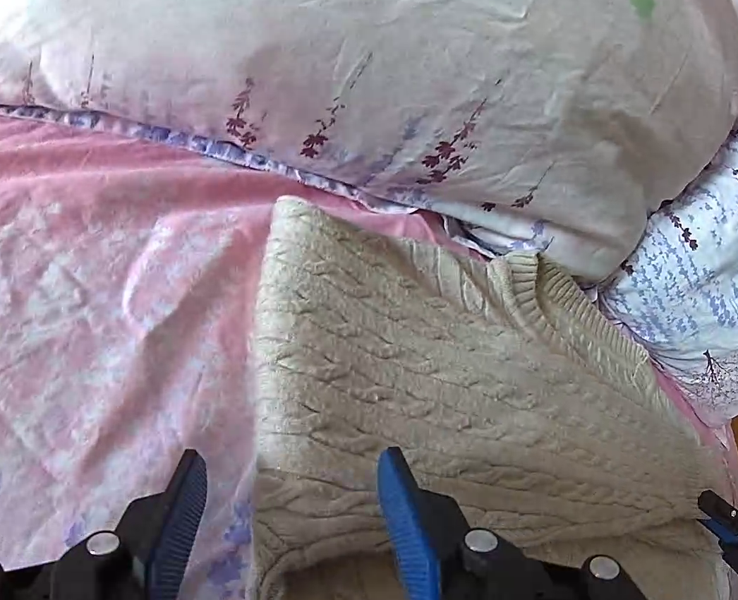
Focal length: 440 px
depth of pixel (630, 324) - 35 cm
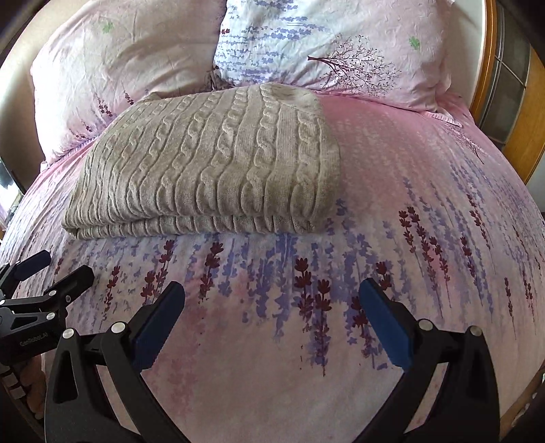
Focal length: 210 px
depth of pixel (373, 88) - 24 cm
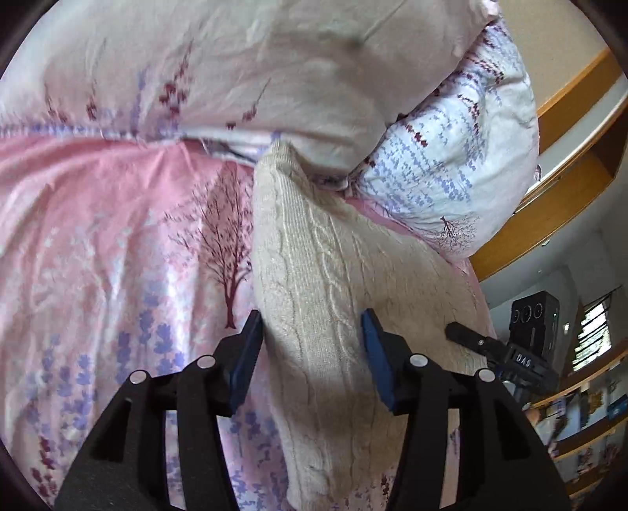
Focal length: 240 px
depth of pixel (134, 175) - 13 cm
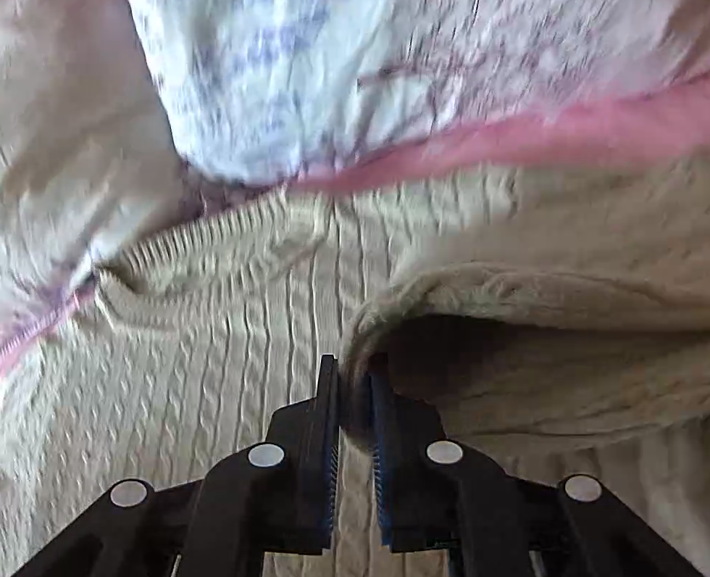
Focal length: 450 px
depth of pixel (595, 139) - 20 cm
